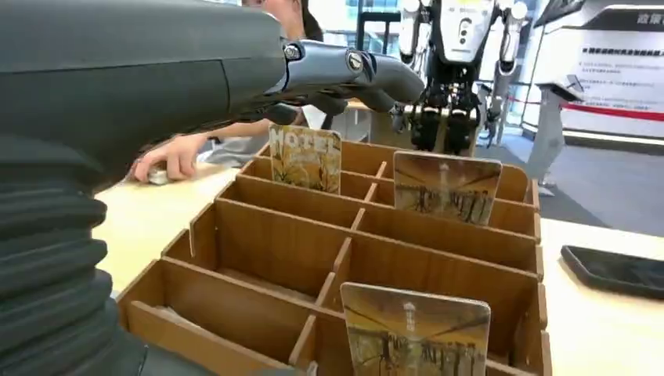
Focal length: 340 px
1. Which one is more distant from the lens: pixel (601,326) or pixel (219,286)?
pixel (601,326)
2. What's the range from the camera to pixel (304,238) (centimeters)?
20.0 centimetres
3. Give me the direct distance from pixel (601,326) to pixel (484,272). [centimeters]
20.5 centimetres
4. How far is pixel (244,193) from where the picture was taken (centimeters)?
23.4 centimetres
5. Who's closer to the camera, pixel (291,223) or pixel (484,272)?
pixel (484,272)
